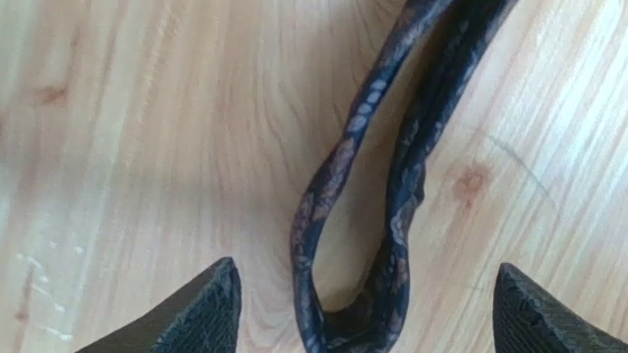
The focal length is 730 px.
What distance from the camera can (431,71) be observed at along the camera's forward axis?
239 millimetres

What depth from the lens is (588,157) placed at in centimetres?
26.9

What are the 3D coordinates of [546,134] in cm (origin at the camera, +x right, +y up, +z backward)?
(8.5, 1.5, -26.1)

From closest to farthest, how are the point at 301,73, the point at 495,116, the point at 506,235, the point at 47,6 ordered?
the point at 47,6
the point at 301,73
the point at 495,116
the point at 506,235

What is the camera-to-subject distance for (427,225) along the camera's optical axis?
266 millimetres

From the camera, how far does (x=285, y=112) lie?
0.776 feet

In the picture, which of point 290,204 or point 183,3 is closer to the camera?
point 183,3

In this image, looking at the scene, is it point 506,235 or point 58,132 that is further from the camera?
point 506,235

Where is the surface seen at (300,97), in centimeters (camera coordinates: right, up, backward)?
(-0.4, 2.5, -23.6)

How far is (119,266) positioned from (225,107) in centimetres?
6.5

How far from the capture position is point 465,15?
0.768 ft

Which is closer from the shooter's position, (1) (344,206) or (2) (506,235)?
(1) (344,206)

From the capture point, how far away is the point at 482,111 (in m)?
0.252

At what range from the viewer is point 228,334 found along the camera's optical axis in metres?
0.138

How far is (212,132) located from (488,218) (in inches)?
4.25

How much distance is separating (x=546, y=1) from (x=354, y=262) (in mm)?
112

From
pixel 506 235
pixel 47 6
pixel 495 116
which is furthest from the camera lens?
pixel 506 235

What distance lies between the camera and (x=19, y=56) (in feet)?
0.700

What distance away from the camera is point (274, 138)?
0.785 feet

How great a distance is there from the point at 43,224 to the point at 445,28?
0.464 ft

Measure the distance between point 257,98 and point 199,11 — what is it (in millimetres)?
32

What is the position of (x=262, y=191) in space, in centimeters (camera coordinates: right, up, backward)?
(-1.7, -0.5, -24.6)

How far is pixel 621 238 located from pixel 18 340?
0.750 ft
